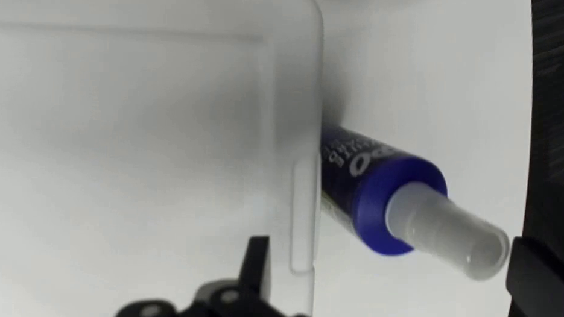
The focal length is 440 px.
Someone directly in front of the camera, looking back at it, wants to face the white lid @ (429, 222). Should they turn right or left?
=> Left
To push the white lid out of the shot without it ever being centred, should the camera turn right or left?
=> Left
